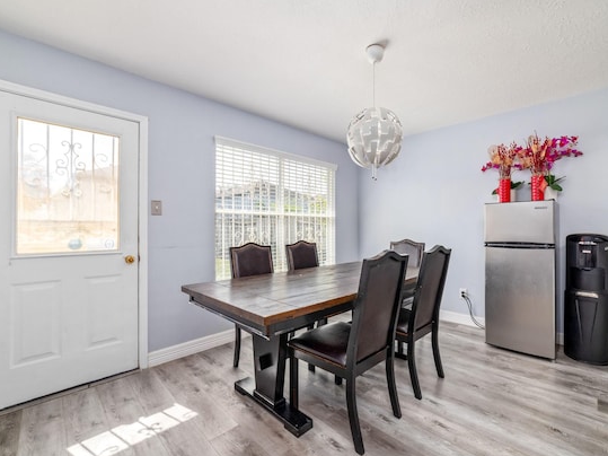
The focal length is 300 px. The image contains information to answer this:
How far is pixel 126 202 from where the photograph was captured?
2525 millimetres

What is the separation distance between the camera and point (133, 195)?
8.40 feet

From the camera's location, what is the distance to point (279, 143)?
3741mm

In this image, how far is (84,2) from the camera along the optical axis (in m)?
1.77

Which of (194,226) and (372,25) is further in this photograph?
(194,226)

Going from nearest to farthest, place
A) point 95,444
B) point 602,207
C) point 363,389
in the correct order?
point 95,444, point 363,389, point 602,207

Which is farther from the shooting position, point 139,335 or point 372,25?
point 139,335

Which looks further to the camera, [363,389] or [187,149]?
[187,149]

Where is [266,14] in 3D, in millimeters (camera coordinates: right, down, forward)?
(-225, -1306, 1828)

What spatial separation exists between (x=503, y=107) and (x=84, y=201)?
412cm

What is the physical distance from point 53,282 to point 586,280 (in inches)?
169

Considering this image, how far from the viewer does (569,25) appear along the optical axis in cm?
185

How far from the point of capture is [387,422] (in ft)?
5.86

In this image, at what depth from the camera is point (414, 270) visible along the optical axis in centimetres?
273

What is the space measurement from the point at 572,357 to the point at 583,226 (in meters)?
1.25

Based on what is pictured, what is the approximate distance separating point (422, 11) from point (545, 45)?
105 centimetres

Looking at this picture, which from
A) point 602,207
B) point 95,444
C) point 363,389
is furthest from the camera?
point 602,207

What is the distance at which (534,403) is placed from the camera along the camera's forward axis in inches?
76.4

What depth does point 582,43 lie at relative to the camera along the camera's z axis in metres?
2.03

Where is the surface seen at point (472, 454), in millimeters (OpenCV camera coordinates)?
(888, 1193, 1514)

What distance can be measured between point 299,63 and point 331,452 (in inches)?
104

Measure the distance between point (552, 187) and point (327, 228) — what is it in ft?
8.78

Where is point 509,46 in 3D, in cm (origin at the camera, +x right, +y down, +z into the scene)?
(148, -130, 208)
